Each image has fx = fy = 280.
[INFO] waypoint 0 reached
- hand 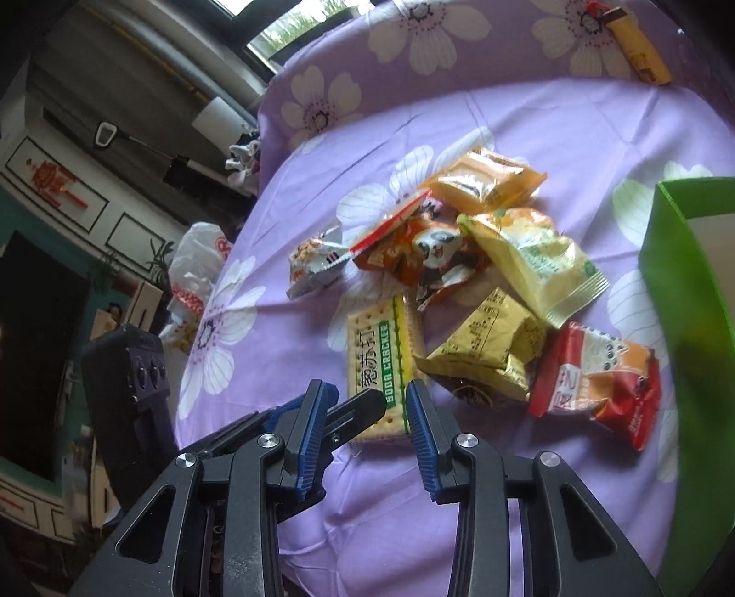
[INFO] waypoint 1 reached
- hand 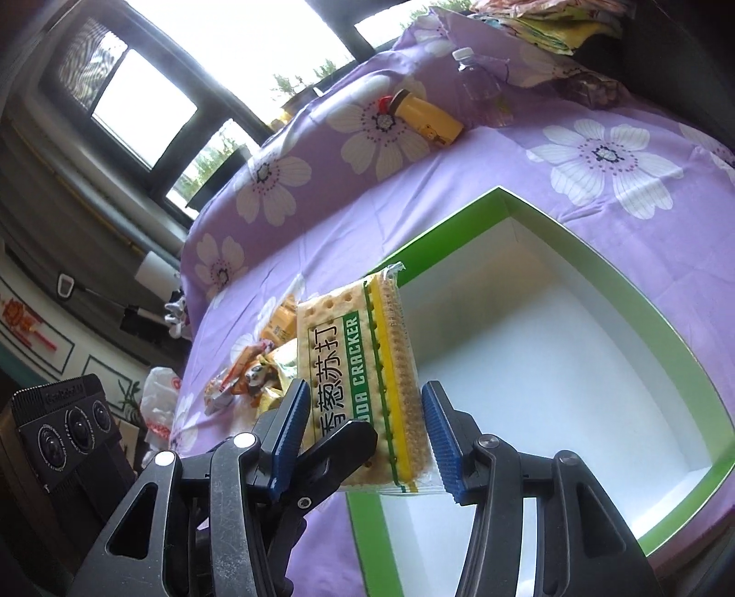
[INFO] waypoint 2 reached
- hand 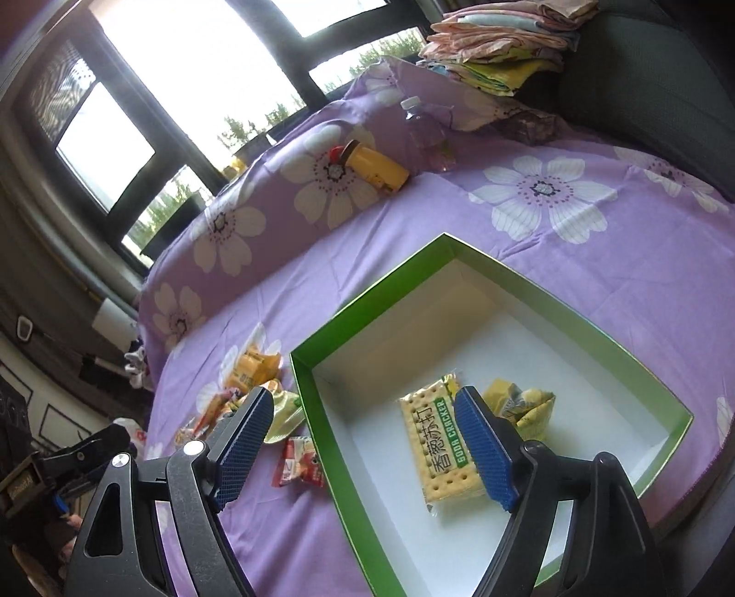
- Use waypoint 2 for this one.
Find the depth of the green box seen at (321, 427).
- 216 millimeters.
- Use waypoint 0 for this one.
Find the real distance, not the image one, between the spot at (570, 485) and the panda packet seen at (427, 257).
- 147 millimeters.
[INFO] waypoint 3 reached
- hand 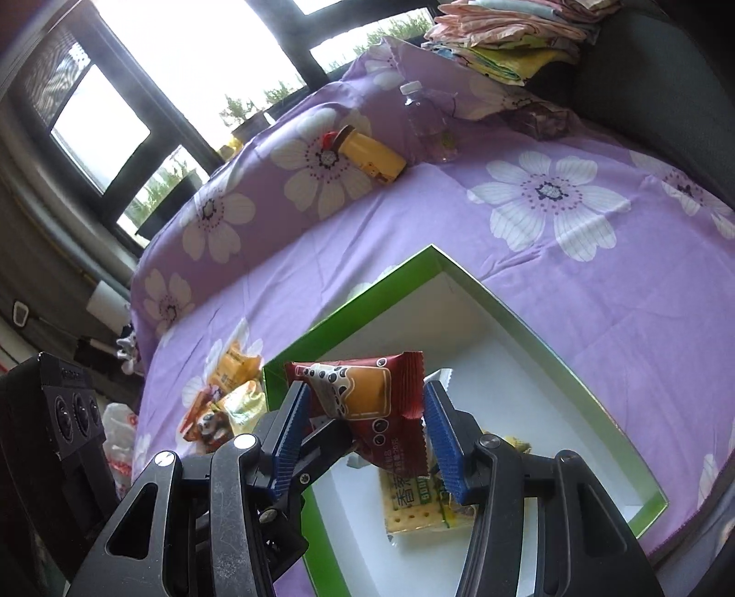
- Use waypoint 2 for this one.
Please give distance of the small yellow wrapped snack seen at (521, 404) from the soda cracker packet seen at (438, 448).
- 73 millimeters.
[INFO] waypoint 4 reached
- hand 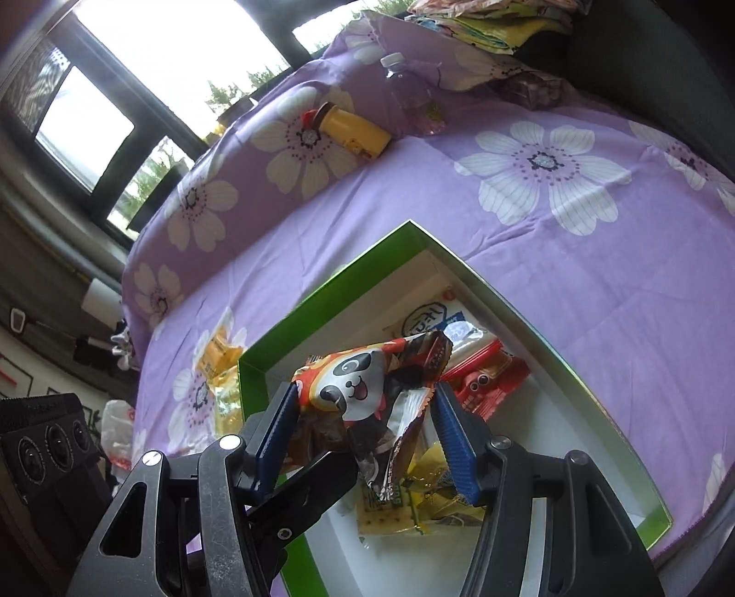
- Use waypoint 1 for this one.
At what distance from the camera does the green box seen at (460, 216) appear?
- 221 millimeters.
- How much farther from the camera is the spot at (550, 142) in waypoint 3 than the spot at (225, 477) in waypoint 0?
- 295 millimeters.
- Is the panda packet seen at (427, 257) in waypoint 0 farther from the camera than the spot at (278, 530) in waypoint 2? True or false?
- False.
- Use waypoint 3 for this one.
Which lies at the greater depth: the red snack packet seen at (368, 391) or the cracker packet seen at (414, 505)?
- The cracker packet.
